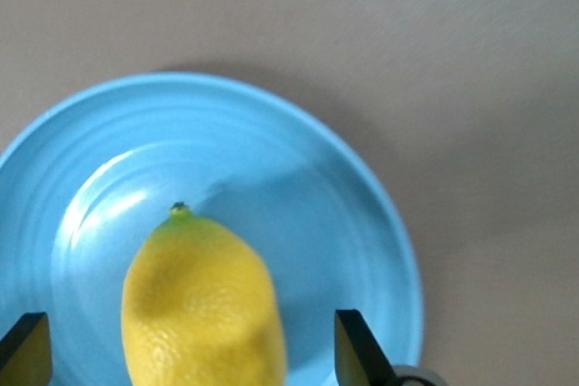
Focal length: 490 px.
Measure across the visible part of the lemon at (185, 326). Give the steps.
True size ≈ 5.8 cm
Opposite edges: (121, 338), (278, 310)
Apparent size = sqrt((278 - 121)^2 + (338 - 310)^2) = 159 px
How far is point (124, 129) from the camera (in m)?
0.209
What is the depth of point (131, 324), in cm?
17.1
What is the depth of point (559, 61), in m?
0.189
